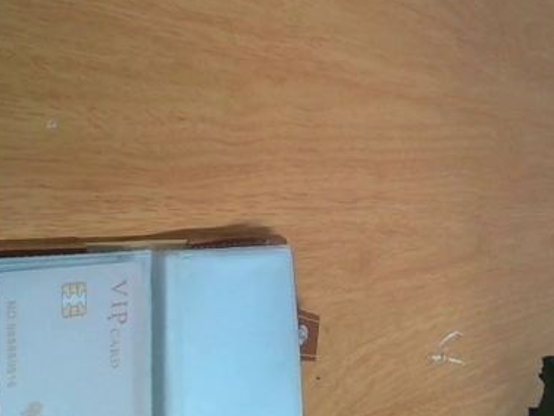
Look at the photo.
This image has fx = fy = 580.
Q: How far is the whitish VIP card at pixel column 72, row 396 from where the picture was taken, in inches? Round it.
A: Its depth is about 8 in.
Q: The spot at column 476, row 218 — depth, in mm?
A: Depth: 430 mm.
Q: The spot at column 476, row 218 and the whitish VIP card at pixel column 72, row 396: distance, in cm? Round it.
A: I get 33 cm.
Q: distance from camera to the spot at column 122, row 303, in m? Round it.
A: Maybe 0.21 m.
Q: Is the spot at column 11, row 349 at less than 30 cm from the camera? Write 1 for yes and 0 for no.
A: 1
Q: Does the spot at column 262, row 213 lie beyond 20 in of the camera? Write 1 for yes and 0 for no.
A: 0
